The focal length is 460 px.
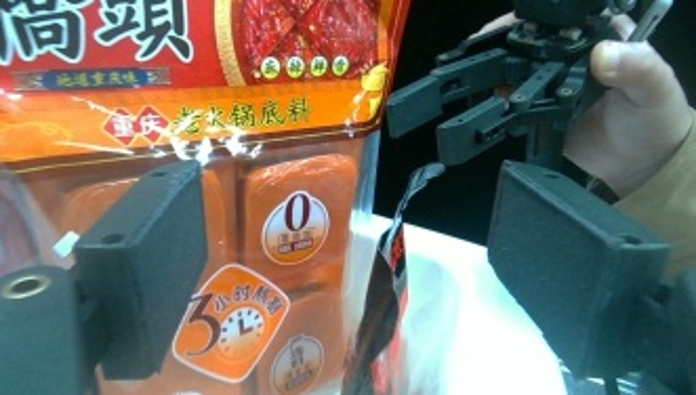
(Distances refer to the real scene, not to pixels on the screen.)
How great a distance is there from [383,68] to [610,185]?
0.21 metres

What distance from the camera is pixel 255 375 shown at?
0.22 m

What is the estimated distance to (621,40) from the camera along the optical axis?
271 mm

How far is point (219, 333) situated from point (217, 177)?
72 mm

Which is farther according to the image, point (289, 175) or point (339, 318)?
point (339, 318)

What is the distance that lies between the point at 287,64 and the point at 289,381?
0.527ft

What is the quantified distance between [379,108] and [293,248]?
8.0cm

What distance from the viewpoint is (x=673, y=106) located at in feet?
0.91

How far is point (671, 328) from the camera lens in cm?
7.0

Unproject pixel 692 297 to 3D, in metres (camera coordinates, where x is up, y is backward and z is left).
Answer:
(-0.014, -0.067, -0.049)

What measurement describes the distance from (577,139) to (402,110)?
132 mm

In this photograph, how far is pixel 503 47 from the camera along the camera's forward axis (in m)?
0.30

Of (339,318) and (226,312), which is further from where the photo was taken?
(339,318)

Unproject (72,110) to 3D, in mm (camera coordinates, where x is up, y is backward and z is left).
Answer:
(29, -148, 92)

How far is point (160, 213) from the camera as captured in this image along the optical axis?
82 mm

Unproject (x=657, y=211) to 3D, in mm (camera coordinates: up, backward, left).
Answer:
(-10, -335, -219)

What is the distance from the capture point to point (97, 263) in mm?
70

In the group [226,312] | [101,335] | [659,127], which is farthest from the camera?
[659,127]

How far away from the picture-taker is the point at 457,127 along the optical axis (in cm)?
23.5

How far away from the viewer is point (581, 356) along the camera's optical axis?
83 mm

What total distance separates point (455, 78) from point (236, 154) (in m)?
0.16

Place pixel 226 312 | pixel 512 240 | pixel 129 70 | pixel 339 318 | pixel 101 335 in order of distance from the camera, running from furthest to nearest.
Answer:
pixel 339 318 → pixel 226 312 → pixel 129 70 → pixel 512 240 → pixel 101 335

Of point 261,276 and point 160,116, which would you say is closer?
point 160,116
